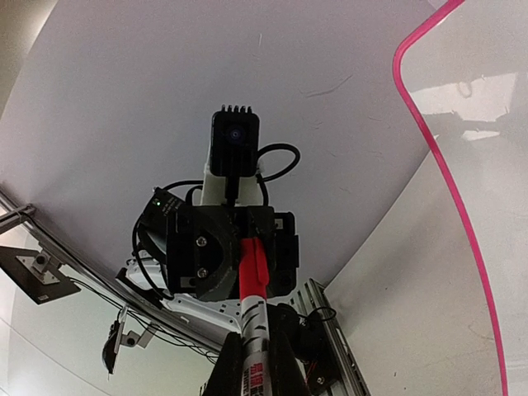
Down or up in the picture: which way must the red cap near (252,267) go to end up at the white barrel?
Down.
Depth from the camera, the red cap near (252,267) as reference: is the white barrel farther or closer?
Closer.
